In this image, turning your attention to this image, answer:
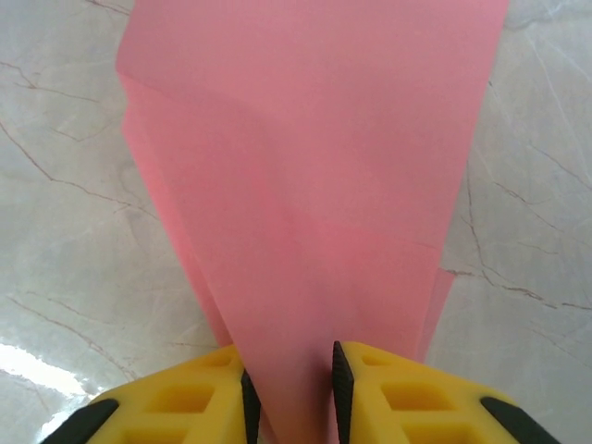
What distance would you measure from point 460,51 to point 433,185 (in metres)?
0.043

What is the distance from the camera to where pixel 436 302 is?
0.102 meters

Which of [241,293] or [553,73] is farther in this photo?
[553,73]

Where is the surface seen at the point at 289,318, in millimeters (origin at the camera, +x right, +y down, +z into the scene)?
(-1, 24, 91)

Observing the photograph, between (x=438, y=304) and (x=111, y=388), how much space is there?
0.090 m

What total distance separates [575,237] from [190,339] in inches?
4.59

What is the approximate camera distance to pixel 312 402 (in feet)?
0.283

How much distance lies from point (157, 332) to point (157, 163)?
0.145 ft

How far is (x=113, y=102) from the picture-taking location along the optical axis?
9.8cm

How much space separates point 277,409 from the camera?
0.083 meters

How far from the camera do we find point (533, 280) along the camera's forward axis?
10.6 cm

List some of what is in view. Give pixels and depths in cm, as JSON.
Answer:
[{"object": "paper", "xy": [305, 166], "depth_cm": 10.0}]

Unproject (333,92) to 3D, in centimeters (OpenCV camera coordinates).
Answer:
(1.2, -3.7, 10.3)

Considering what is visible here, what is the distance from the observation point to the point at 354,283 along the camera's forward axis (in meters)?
0.098

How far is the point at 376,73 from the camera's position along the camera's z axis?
0.105 m

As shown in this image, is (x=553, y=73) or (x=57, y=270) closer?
(x=57, y=270)

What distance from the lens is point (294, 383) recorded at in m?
0.084
